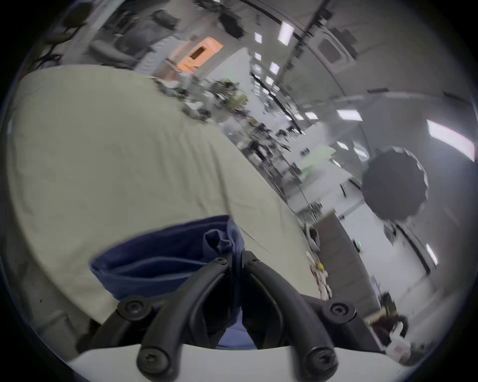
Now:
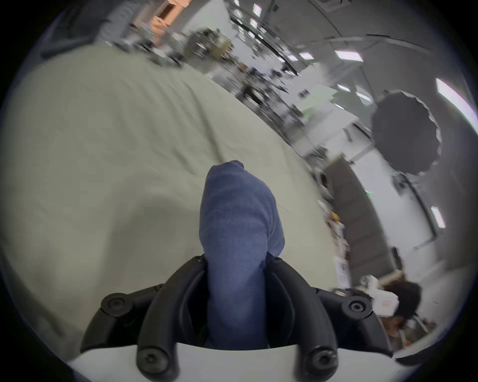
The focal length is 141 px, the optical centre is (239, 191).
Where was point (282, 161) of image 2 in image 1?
[275, 213]
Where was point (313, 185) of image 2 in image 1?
[302, 238]
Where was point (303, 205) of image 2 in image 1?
[289, 253]
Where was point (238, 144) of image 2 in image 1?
[239, 193]
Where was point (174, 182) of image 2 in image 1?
[186, 211]
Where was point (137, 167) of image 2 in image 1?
[161, 192]
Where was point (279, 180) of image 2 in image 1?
[270, 228]
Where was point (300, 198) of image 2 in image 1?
[287, 247]
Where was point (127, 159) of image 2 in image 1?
[154, 183]
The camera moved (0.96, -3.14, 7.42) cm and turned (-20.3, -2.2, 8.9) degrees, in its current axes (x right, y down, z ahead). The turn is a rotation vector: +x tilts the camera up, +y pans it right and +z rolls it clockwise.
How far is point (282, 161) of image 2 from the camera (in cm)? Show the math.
In image 1: (275, 213)
Lens distortion: small
Corrected for the turn = (275, 213) rotated by (20.3, 2.2, -8.9) degrees = (281, 156)
Parallax in y = 156 - 161 = -5 px, too small to triangulate
Depth by eye ~ 66.7 cm
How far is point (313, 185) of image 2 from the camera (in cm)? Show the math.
In image 1: (302, 238)
Lens distortion: too large to triangulate
Depth by eye ~ 82.1 cm
